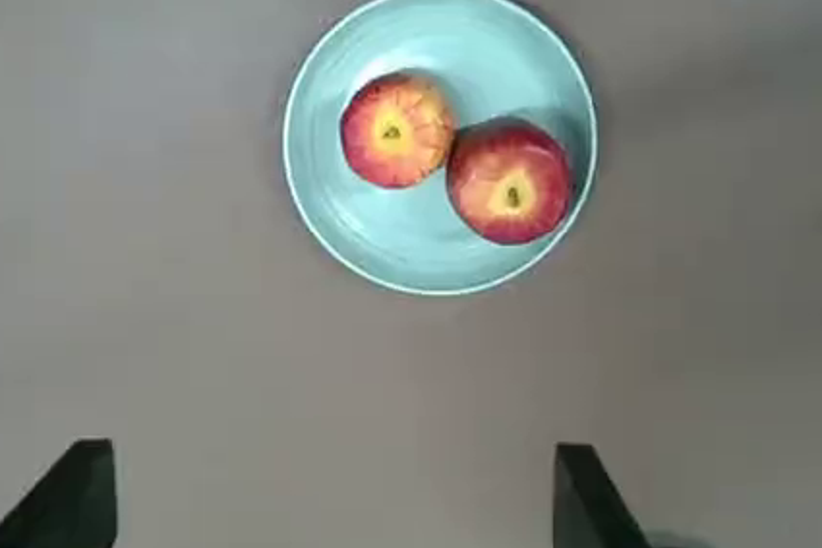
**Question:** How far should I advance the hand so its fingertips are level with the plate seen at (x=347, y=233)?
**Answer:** 14.0 in

